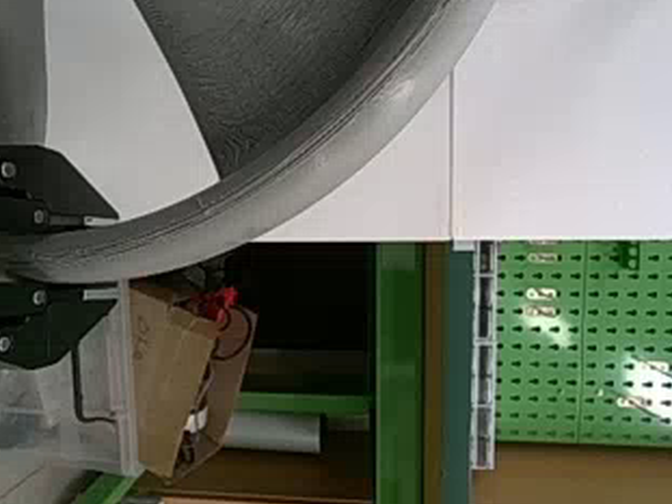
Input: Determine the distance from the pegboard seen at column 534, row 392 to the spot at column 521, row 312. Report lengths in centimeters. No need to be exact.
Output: A straight line from the pegboard seen at column 534, row 392 to the spot at column 521, row 312 would be 23 cm long.
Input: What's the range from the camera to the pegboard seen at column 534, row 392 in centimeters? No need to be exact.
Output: The range from the camera to the pegboard seen at column 534, row 392 is 135 cm.
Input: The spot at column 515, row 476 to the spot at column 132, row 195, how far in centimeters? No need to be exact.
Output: The Euclidean distance from the spot at column 515, row 476 to the spot at column 132, row 195 measures 116 cm.
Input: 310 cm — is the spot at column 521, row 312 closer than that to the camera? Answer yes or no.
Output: yes
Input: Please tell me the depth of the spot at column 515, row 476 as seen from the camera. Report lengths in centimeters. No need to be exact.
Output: The distance between the lens and the spot at column 515, row 476 is 119 cm.
